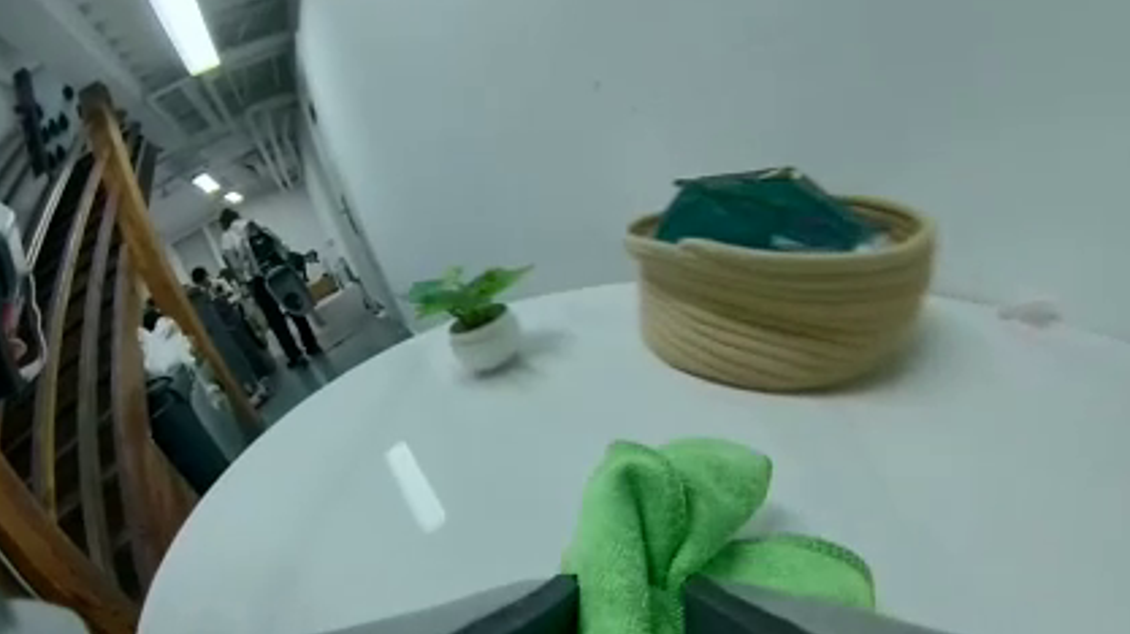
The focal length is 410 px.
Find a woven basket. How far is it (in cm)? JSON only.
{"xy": [762, 321], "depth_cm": 21.6}
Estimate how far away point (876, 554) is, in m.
0.142
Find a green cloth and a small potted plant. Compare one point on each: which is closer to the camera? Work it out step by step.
Green cloth: pixel (659, 518), depth ≈ 11.5 cm
Small potted plant: pixel (483, 329), depth ≈ 31.7 cm
Compare the depths: 11.5 < 31.7
Closer: green cloth
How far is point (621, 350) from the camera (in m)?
0.324
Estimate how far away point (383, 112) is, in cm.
106.7
